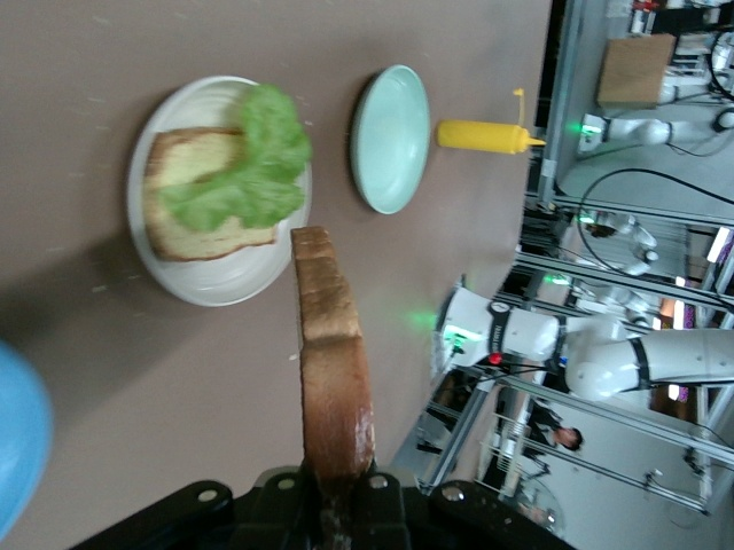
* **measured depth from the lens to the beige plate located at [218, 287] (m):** 0.413
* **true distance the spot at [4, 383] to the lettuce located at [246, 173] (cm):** 22.5
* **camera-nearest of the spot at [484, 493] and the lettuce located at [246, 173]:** spot at [484, 493]
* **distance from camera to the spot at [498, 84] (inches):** 41.0
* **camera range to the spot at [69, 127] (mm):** 289
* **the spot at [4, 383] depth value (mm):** 282
